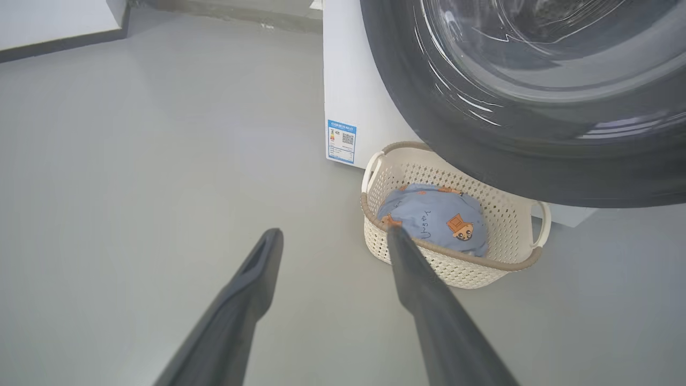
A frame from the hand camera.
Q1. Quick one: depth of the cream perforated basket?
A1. 0.547 m.

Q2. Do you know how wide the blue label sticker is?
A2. 0.061 m.

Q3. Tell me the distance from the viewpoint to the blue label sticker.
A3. 0.567 m.

